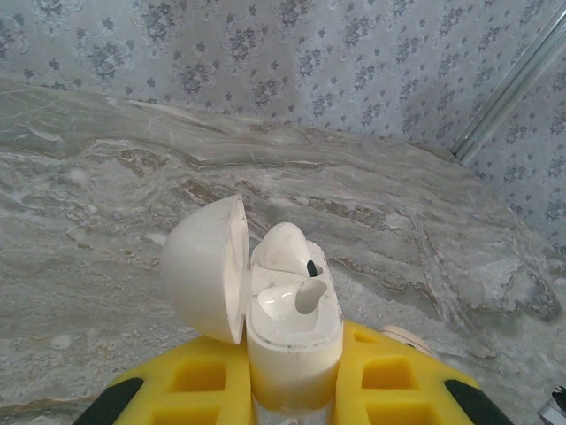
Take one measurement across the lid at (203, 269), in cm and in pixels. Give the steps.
Actual size ~ 1.8 cm
Opposite edges: (161, 270), (246, 269)
Apparent size = sqrt((246 - 161)**2 + (270 - 269)**2) = 85 px
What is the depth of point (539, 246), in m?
0.618
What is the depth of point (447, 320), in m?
0.383
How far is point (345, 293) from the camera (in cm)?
35.6
